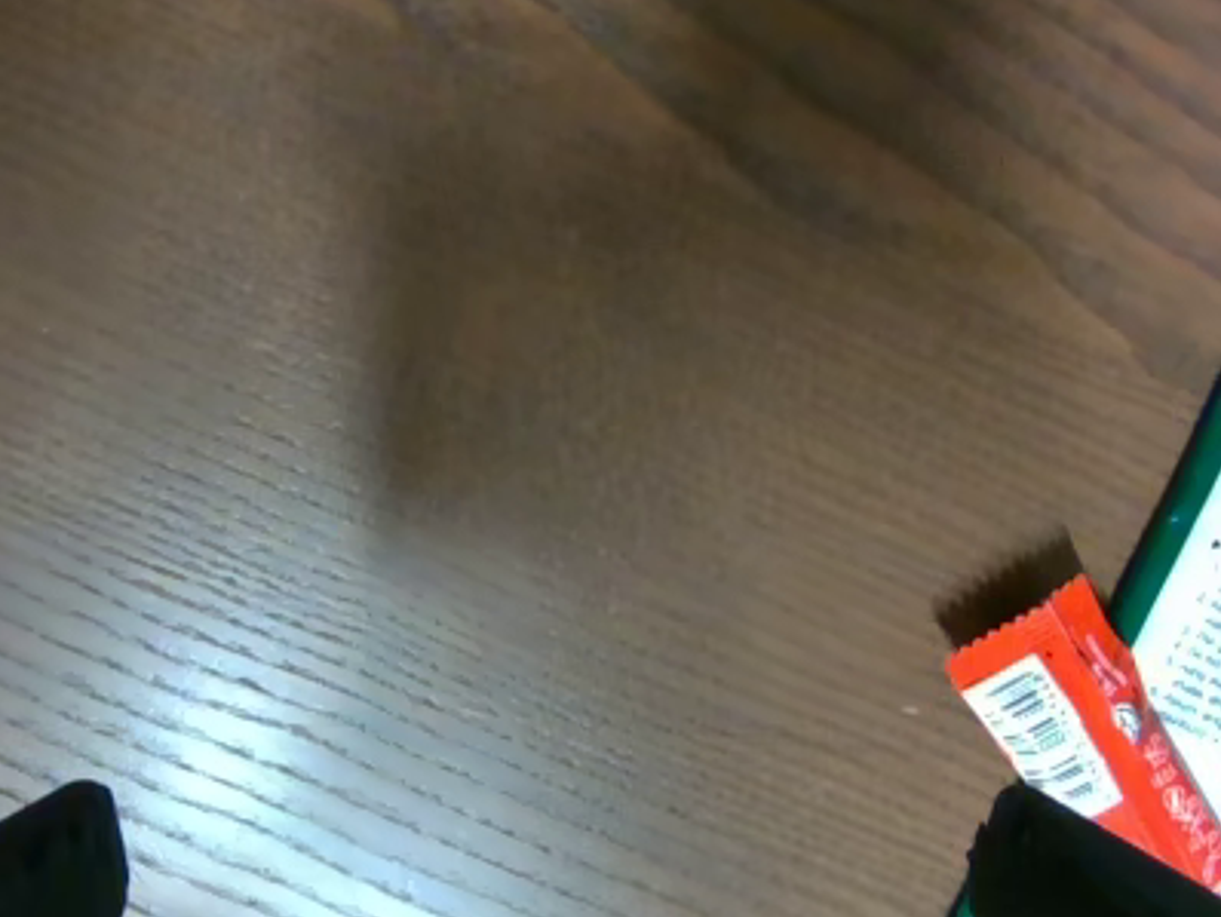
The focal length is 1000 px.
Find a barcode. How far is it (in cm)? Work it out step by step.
Position in the image: (1029, 716)
Opposite edges: (1000, 675), (1096, 814)
Size in pixels = sqrt((1096 - 1000)**2 + (814 - 675)**2) = 169 px
Real size ~ 3.4 cm
Depth = focal length * real size / size in pixels = 1000 * 3.4 / 169 = 20.1 cm
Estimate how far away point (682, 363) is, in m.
0.196
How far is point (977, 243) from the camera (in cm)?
19.7
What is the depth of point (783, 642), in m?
0.203
